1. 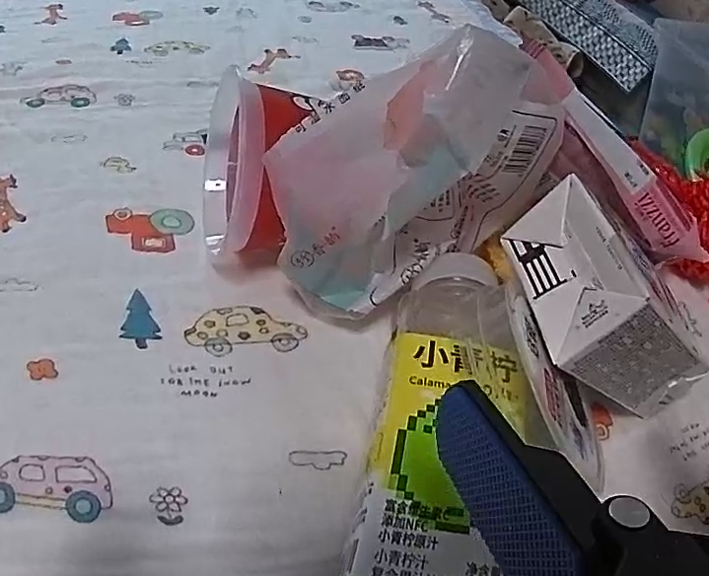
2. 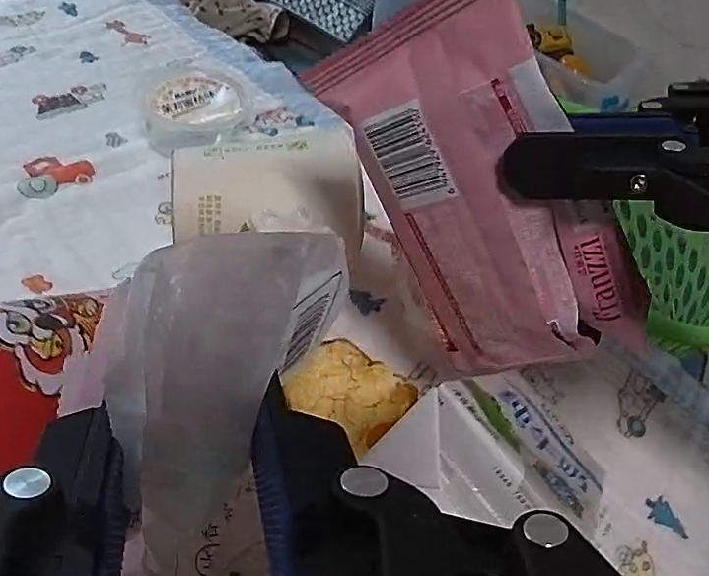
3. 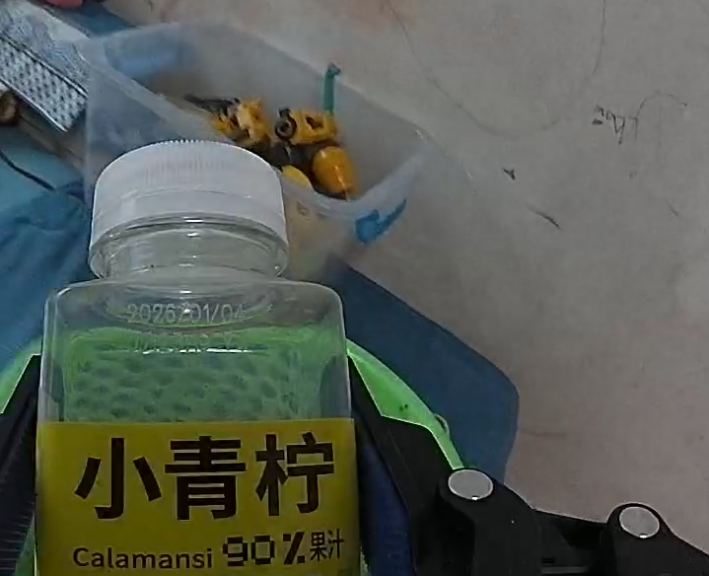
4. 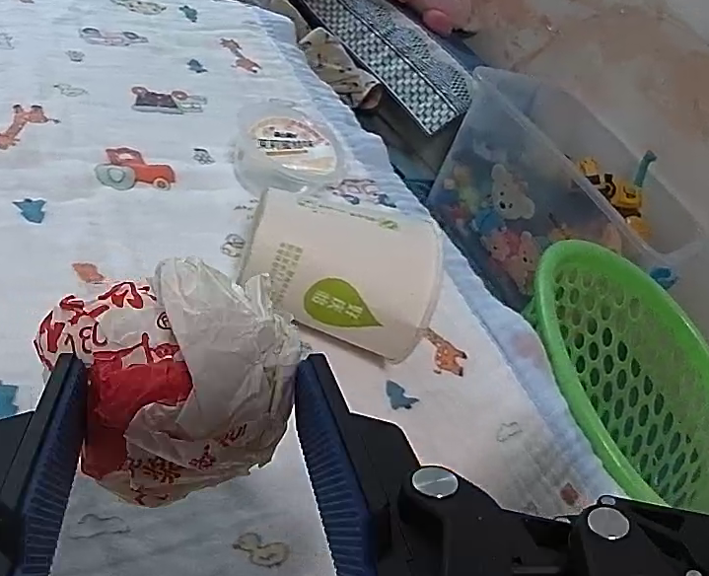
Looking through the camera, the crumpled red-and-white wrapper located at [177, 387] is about 11.1 centimeters away.
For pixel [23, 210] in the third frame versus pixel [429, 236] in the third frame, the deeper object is pixel [429, 236] in the third frame.
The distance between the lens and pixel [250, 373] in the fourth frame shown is 11.7 centimeters.
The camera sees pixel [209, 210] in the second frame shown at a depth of 25.4 centimeters.
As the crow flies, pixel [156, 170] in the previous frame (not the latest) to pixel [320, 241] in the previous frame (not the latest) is 61.1 centimeters.
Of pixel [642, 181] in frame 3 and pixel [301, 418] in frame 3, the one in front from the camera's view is pixel [301, 418] in frame 3.
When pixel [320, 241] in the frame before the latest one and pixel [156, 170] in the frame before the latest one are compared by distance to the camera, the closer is pixel [156, 170] in the frame before the latest one.
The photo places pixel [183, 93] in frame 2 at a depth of 34.4 centimeters.
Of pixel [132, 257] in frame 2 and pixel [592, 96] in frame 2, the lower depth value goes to pixel [132, 257] in frame 2.
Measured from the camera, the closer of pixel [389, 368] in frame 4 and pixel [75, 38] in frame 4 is pixel [389, 368] in frame 4.
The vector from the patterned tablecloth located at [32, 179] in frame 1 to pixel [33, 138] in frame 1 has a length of 4.4 centimeters.
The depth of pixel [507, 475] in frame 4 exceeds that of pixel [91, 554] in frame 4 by 11.9 centimeters.
